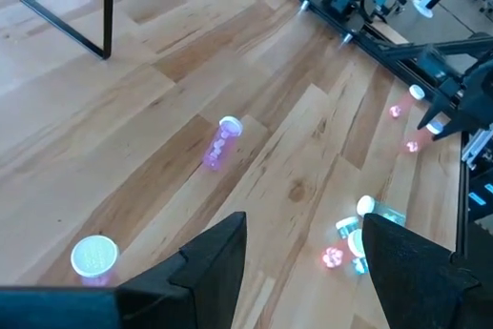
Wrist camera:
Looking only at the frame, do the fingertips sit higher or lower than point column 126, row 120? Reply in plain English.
In the frame, the fingertips appear lower than point column 126, row 120.
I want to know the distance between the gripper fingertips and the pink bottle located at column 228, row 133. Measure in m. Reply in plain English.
Approximately 0.270 meters.
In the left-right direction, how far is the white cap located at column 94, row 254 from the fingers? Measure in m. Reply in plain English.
Estimate: 0.131 meters left.
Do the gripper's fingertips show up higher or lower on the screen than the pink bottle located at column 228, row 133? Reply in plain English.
In the image, the gripper's fingertips appear lower than the pink bottle located at column 228, row 133.
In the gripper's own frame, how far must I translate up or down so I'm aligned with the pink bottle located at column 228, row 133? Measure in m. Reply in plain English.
The gripper's vertical error to the pink bottle located at column 228, row 133, expressed in its own frame, is 0.024 meters down.
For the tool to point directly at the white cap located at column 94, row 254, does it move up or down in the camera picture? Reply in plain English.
Go down to aim at the white cap located at column 94, row 254.
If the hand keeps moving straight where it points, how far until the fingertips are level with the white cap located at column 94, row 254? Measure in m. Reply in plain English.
0.071 meters or so.
